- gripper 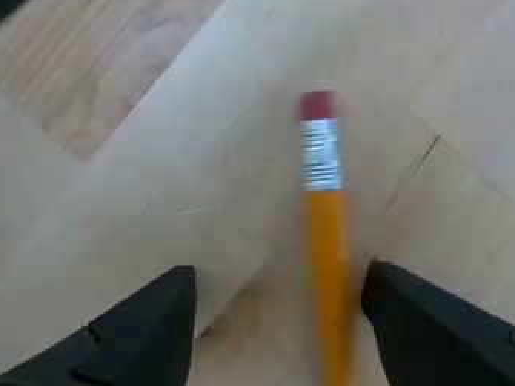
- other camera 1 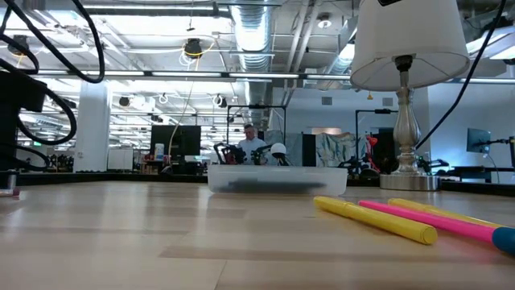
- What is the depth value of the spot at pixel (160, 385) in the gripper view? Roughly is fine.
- 8 centimetres
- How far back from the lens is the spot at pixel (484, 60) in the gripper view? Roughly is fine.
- 10 centimetres
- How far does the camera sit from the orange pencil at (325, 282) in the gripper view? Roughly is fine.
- 10 centimetres
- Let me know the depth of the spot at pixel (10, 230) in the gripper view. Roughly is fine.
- 11 centimetres
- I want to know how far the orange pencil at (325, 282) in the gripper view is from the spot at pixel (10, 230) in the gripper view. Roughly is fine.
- 7 centimetres
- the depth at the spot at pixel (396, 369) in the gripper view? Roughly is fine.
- 9 centimetres
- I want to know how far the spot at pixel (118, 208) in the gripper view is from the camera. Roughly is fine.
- 11 centimetres
